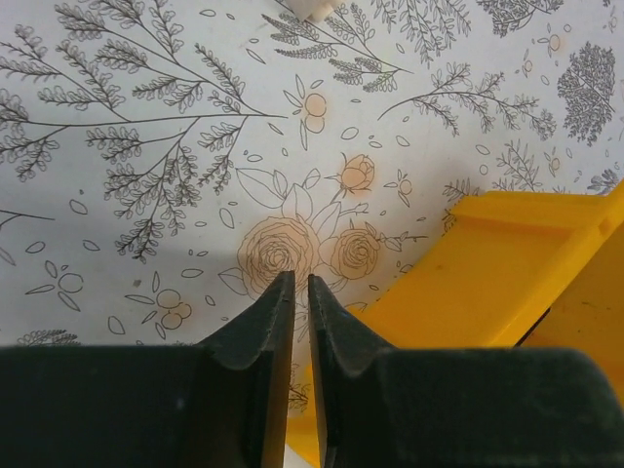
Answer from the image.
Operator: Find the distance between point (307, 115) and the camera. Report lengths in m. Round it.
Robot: About 0.17 metres.
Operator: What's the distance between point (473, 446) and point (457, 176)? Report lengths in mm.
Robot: About 203 millimetres.
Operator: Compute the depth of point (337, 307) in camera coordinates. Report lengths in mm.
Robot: About 106 millimetres.
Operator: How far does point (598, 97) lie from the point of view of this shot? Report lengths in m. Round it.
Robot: About 0.25 metres.
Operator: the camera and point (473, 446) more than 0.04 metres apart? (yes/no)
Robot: No.
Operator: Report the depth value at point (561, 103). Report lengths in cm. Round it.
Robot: About 24 centimetres.
